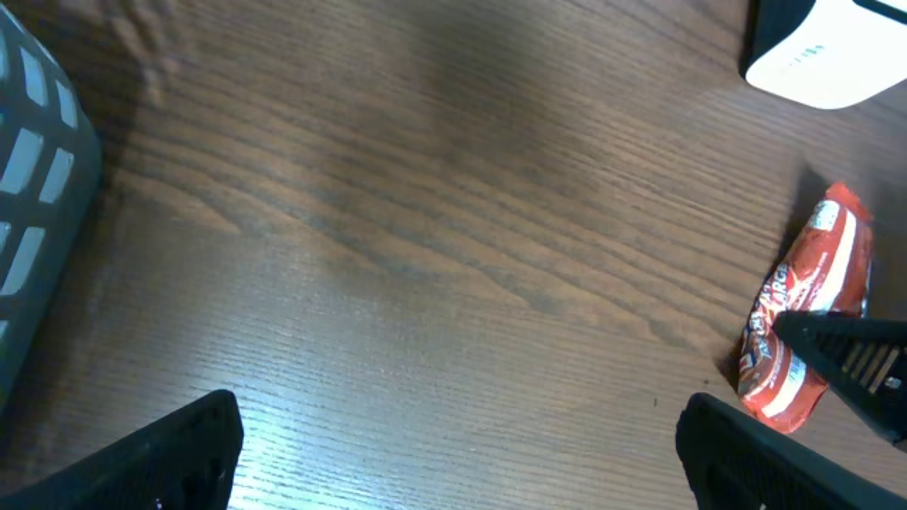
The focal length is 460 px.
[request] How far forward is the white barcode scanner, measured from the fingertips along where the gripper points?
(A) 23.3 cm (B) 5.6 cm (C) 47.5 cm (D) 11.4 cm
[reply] A
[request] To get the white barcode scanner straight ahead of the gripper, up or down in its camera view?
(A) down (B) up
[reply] B
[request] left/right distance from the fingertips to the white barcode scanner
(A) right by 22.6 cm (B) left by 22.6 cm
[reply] A
